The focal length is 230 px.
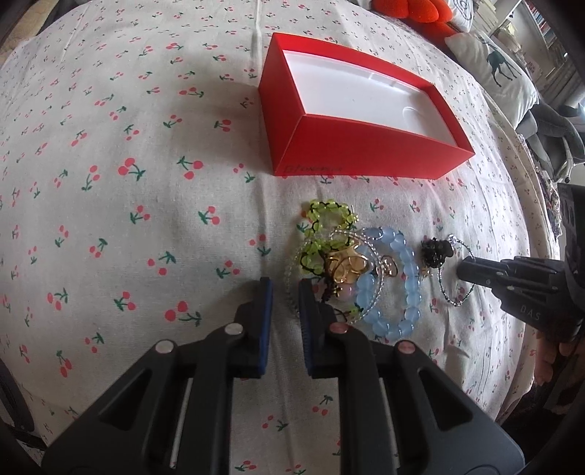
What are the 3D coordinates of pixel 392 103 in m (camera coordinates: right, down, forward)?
(0.094, -0.109, 0.154)

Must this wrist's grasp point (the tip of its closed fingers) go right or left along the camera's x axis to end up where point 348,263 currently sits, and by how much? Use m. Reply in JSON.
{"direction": "right", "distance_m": 0.039}

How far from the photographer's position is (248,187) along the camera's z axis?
129mm

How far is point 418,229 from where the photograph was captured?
0.159 meters

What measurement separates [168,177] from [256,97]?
96 mm

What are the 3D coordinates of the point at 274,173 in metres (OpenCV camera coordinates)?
(-0.005, -0.036, 0.138)

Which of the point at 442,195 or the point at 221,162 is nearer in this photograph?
the point at 221,162

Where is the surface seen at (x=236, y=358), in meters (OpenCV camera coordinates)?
(-0.015, 0.042, 0.064)

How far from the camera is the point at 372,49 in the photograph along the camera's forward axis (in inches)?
9.46

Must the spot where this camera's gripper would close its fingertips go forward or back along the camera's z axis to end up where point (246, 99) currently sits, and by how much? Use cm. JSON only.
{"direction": "forward", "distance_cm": 2.0}

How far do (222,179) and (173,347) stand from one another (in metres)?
0.092

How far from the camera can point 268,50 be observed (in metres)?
0.125

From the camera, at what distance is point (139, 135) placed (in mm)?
113

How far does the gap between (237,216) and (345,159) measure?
0.250 ft

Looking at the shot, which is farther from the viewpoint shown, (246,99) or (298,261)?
(246,99)

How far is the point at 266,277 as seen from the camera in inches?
4.45

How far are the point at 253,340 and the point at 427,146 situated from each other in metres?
0.158

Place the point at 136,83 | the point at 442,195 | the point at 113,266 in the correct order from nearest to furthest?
the point at 113,266
the point at 136,83
the point at 442,195

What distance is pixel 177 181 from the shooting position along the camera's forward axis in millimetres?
113

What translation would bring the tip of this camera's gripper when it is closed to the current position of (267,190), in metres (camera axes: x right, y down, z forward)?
(-0.009, -0.059, 0.003)

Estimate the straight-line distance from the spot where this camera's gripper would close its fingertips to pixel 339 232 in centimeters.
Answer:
4.9

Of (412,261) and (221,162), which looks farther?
(412,261)

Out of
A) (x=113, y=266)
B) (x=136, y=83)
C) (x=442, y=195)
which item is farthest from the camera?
(x=442, y=195)

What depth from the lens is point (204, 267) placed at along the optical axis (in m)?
0.107

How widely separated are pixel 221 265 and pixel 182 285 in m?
0.022

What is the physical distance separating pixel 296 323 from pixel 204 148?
11.4 cm

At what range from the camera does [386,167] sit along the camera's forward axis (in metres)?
0.152
